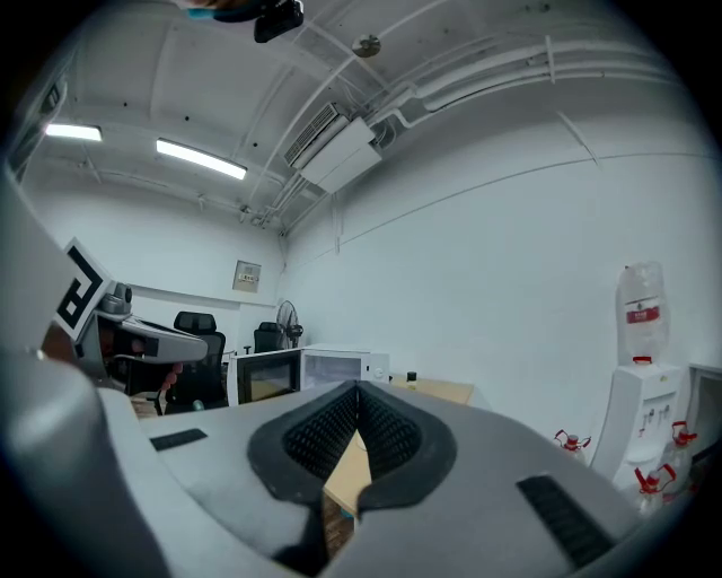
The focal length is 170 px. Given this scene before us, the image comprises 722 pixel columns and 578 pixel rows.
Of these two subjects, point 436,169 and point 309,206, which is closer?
point 436,169

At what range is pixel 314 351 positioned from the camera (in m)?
0.76

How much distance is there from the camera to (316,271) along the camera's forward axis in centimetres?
232.3

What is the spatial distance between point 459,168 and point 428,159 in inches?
15.18

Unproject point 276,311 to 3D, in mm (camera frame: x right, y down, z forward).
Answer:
(-1606, 340, 3033)

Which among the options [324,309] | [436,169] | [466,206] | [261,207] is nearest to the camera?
[466,206]

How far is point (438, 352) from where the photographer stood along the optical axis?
3.564 feet

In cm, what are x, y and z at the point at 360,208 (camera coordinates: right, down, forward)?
(-1.4, -101.7, 191.7)

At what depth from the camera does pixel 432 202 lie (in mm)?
1283

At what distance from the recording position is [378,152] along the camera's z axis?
1.49 meters

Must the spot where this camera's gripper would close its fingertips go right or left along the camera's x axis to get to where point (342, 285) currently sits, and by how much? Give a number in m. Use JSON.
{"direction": "left", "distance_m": 0.209}

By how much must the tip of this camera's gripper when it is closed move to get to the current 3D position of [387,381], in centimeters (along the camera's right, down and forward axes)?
(11.6, 31.7, 56.2)

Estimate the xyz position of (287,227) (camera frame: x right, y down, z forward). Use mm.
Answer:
(-1458, -1286, 3062)

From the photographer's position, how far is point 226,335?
2368 mm

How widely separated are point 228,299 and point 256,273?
681 mm

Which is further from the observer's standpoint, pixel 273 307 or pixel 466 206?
pixel 273 307

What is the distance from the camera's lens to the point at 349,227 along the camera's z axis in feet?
6.55

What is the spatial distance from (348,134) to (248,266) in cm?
260.5

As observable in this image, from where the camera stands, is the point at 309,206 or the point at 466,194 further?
the point at 309,206

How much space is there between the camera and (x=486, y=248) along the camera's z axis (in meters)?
0.96

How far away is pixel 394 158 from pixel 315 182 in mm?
987

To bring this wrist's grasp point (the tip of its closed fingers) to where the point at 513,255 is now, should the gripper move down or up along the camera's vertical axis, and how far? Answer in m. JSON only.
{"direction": "up", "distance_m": 0.286}

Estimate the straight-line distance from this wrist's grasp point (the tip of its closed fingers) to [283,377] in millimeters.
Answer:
709

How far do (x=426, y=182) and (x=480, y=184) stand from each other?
1.591ft

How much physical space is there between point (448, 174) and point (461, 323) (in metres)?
1.24

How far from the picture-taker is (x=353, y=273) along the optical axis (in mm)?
1805

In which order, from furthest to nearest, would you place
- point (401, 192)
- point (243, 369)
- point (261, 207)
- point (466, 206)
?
point (261, 207)
point (401, 192)
point (466, 206)
point (243, 369)
